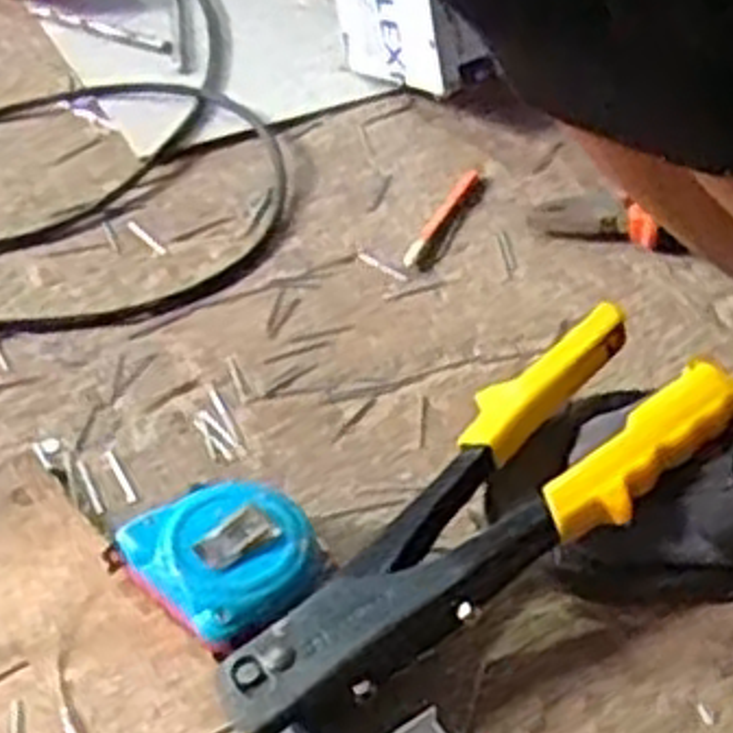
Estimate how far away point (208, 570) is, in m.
0.514
